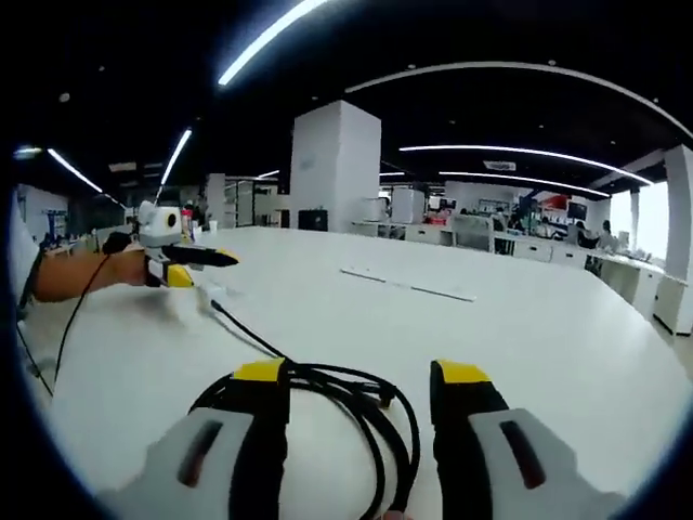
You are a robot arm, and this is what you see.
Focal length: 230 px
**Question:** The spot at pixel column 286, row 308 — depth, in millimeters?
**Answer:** 315 millimeters.

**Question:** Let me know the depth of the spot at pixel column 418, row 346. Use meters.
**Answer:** 0.230 meters.

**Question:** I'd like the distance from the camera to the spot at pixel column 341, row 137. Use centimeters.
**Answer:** 291.5 centimeters.

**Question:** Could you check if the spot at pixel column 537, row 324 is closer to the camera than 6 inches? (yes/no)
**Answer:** No.

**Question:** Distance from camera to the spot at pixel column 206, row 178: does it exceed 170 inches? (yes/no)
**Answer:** Yes.

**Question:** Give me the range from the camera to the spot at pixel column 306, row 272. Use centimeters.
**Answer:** 50.3 centimeters.

